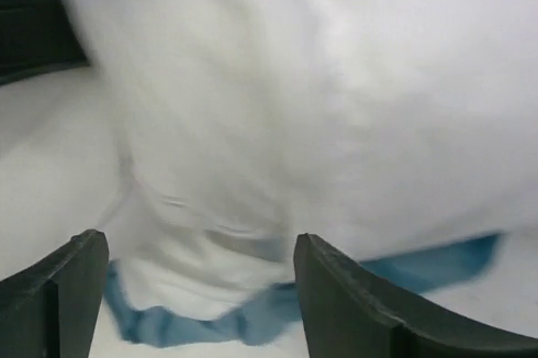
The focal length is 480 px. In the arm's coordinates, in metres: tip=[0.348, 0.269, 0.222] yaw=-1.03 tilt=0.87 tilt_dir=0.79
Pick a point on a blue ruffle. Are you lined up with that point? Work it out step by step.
Blue ruffle: pixel (426, 269)
Going straight down, the gripper lands at: (231, 221)
Error right in the picture ≈ 0.085 m
Error up in the picture ≈ -0.032 m
Picture right, in the arm's axes = (cos(yaw), sin(yaw)) = (cos(-1.03), sin(-1.03)) = (0.515, -0.857)
Picture up, in the arm's axes = (-sin(yaw), cos(yaw)) = (0.857, 0.515)
Move = error right × picture right + error up × picture up = 0.085 × (0.515, -0.857) + (-0.032) × (0.857, 0.515) = (0.016, -0.089) m
New position = tip + move = (0.348, 0.269) + (0.016, -0.089) = (0.364, 0.180) m
Length of the move = √(0.016² + (-0.089)²) = 0.090 m
Lined up (within 0.02 m)? 0.090 ≥ 0.02, so no
